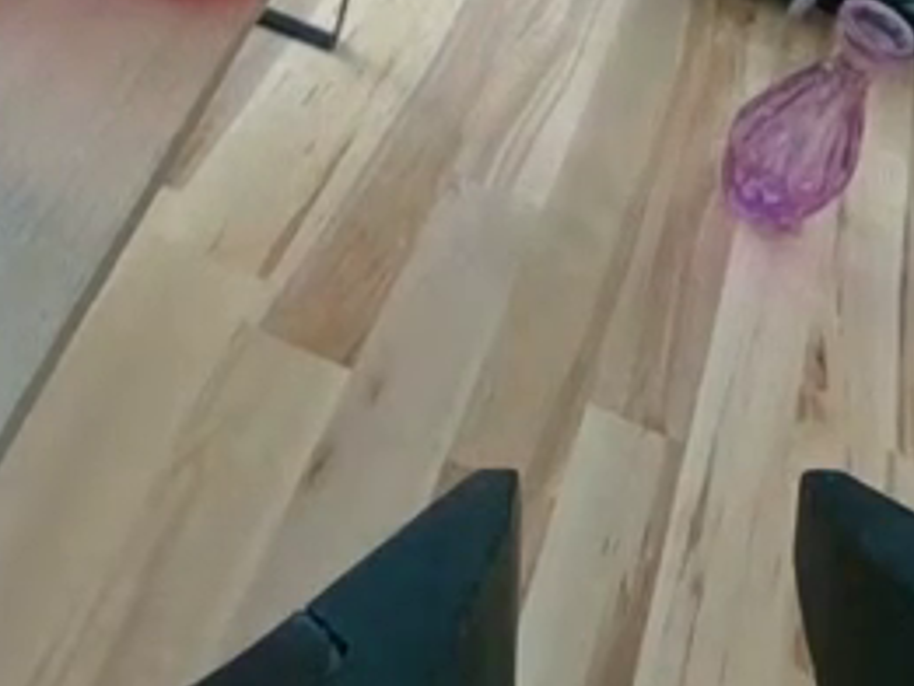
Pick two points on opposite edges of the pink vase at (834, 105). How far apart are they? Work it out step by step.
Physical size ~ 11.5 cm
Opposite edges: (734, 209), (909, 28)
Apparent size = sqrt((909 - 734)**2 + (209 - 28)**2) = 252 px
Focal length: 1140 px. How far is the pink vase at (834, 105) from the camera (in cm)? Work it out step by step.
Depth = focal length * physical size / apparent size = 1140 * 11.5 / 252 = 52.0 cm
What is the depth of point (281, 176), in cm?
46.7
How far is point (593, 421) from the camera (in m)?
0.449
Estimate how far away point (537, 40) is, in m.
0.575
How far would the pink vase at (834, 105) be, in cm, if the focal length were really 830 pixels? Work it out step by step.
Depth = focal length * physical size / apparent size = 830 * 11.5 / 252 = 37.9 cm
